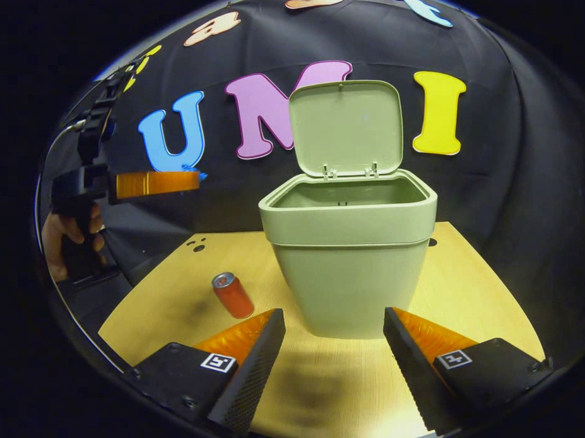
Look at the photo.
Relative to the camera, the bin at pixel [348, 246] sits at a depth of 191 mm.
In terms of distance to the camera, between the orange pop can at pixel [231, 294] and pixel [276, 298] the larger belongs to pixel [276, 298].
As the crow flies, the bin at pixel [348, 246] to the orange pop can at pixel [231, 294] is 284 mm.
In camera coordinates, pixel [279, 86] has a depth of 432 mm.
In this photo, of pixel [228, 270] and pixel [260, 283], the more distant one is pixel [228, 270].
The front-to-back separation from pixel [432, 103] back to pixel [438, 190] is 154 mm.
The depth at pixel [503, 254] is 443 mm.
